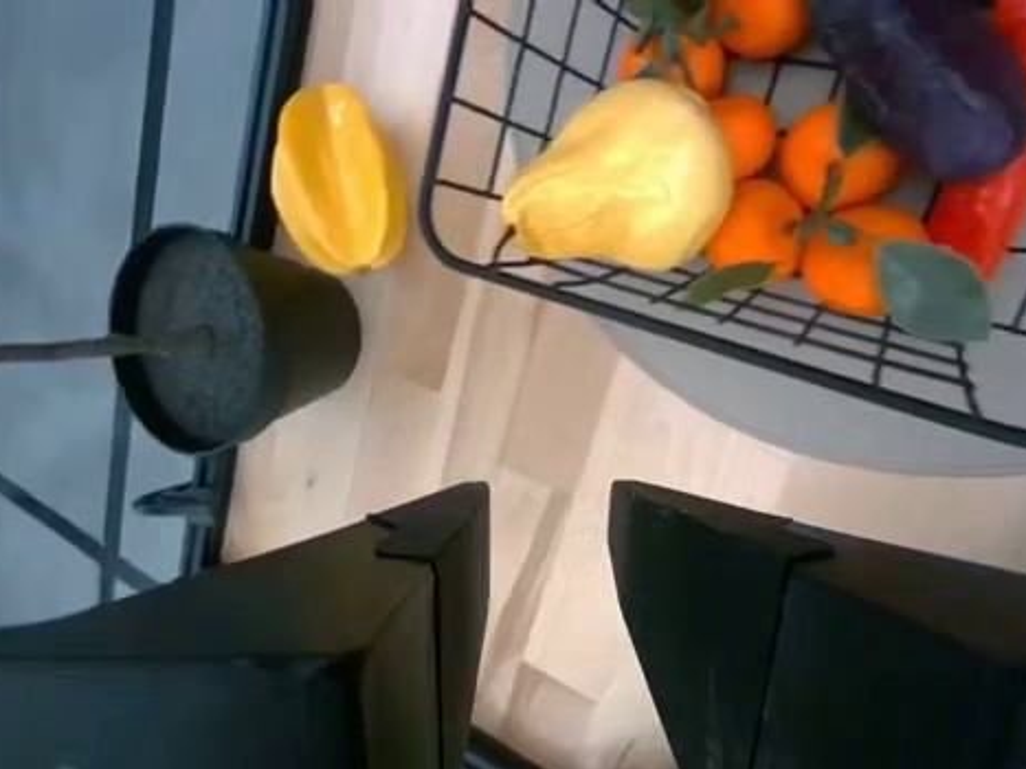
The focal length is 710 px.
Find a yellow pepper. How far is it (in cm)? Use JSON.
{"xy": [337, 176], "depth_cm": 39.8}
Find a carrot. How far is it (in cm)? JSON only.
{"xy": [972, 231], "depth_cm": 27.9}
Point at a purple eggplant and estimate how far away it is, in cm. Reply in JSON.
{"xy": [928, 62], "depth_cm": 24.8}
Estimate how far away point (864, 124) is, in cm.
27.7
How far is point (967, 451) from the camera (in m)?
0.30
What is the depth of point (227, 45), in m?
1.48
